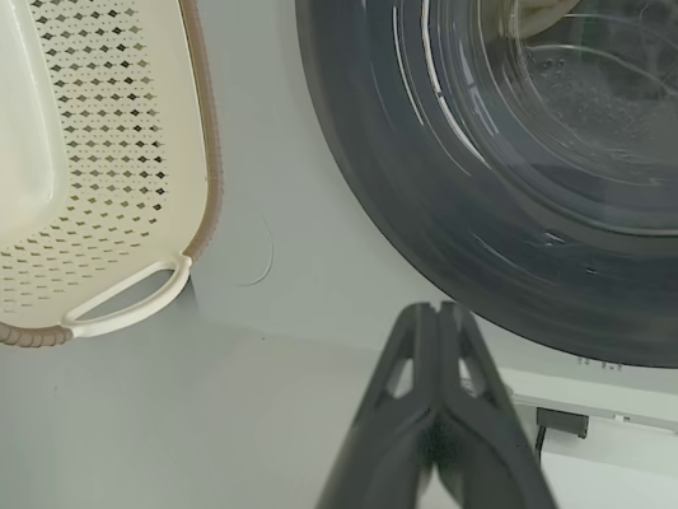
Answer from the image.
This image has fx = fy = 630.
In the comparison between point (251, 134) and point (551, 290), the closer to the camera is point (551, 290).
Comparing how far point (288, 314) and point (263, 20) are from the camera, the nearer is point (263, 20).
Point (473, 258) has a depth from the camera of 0.459 meters.
